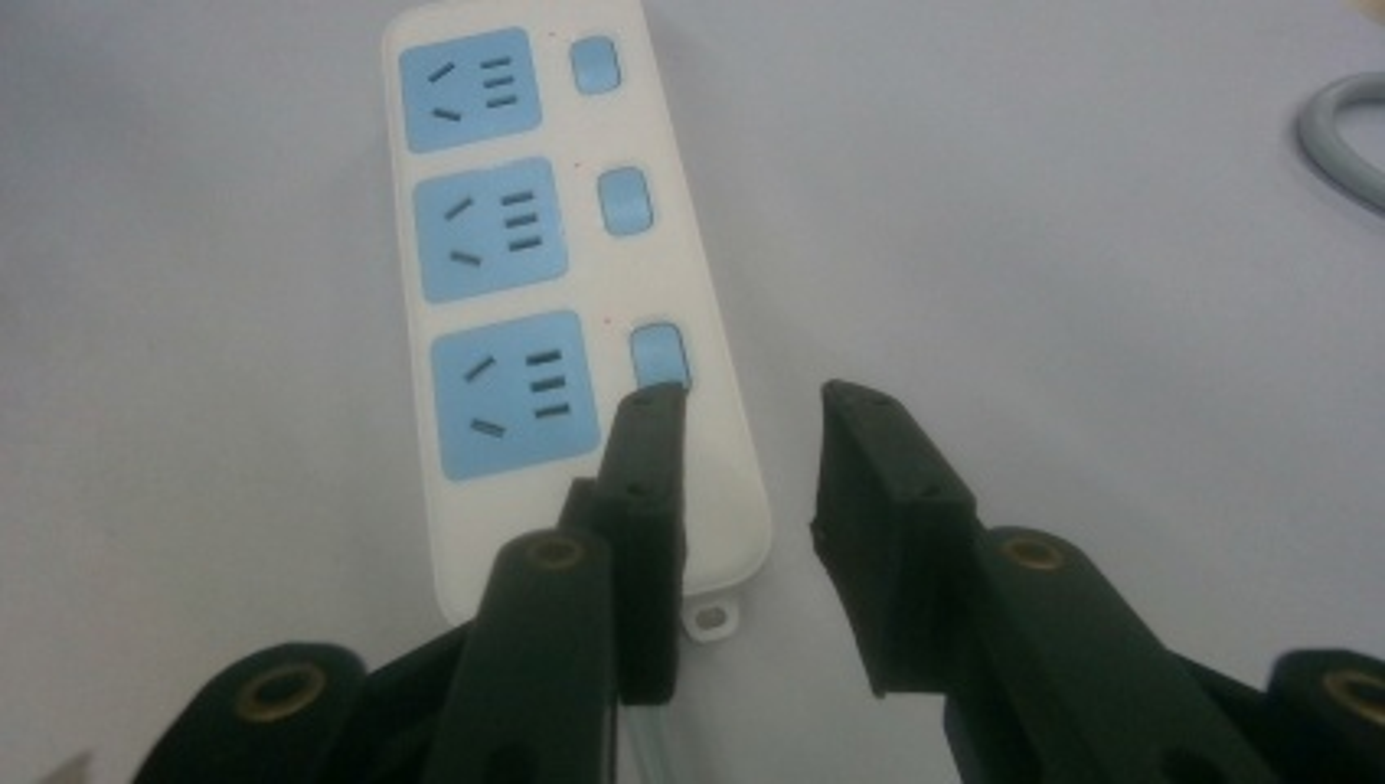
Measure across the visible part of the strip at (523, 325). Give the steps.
Actual size ≈ 7.0 cm
Edge pixels: (410, 338), (716, 305)
Size in pixels = sqrt((716 - 410)^2 + (338 - 305)^2) = 308 px
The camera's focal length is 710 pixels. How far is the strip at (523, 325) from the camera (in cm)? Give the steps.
Distance from the camera = focal length * actual size / size in pixels = 710 * 7.0 / 308 = 16.1 cm
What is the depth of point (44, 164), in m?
0.213
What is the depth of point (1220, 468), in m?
0.175
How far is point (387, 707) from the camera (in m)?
0.061
